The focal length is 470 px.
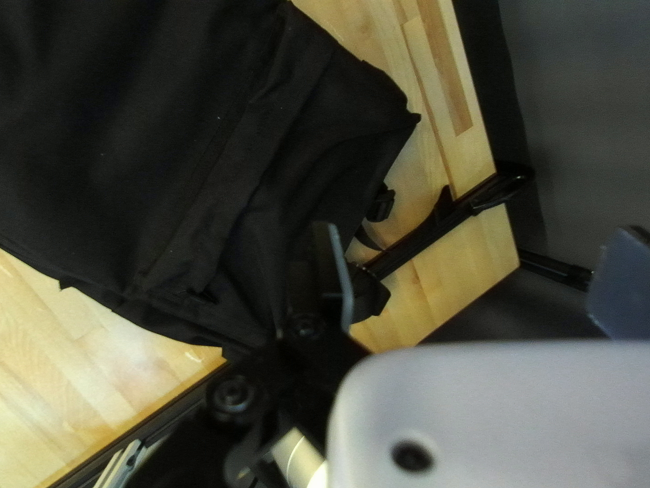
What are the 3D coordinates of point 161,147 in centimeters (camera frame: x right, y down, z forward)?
(-12.0, -7.2, 33.8)

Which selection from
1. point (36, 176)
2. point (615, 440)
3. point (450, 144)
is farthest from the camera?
point (450, 144)

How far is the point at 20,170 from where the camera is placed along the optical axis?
0.952 ft

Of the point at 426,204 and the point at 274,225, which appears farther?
the point at 426,204

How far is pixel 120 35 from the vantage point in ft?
0.98

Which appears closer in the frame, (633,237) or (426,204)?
(633,237)

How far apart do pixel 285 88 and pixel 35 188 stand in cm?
19.2

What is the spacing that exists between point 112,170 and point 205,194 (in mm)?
69

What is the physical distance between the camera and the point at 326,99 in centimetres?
38.1

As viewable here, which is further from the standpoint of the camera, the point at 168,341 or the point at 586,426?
the point at 168,341

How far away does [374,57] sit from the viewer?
503 millimetres

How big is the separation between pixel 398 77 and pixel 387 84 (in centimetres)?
11.2

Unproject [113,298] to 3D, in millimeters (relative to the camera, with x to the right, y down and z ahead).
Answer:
(-176, 46, 379)

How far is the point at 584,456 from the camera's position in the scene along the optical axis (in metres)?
0.07

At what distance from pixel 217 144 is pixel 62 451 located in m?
0.36

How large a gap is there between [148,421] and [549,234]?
69.6 cm

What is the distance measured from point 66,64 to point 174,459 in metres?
0.29

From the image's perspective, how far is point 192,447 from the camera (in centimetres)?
8.9

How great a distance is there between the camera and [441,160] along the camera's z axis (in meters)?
0.59

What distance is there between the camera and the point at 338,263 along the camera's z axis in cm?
14.1

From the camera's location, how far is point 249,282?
406 millimetres

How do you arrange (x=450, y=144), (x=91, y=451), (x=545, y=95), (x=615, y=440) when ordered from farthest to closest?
(x=545, y=95)
(x=450, y=144)
(x=91, y=451)
(x=615, y=440)

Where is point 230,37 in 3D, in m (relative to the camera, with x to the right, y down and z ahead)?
(-0.068, -0.148, 0.333)
